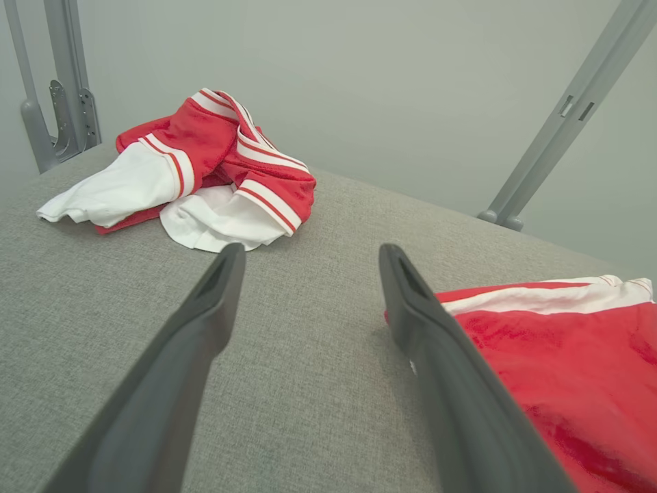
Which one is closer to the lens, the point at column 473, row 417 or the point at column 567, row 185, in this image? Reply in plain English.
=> The point at column 473, row 417 is nearer the lens.
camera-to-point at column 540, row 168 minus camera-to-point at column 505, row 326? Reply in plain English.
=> 40.3 cm more distance.
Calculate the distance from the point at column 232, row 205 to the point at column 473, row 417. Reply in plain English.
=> About 23.2 cm apart.
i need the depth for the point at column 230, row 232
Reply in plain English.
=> About 25.8 cm from the camera.
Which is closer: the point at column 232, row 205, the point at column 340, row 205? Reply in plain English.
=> The point at column 232, row 205 is the nearer one.
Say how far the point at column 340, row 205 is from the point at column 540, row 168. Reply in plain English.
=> I get 50.6 cm.
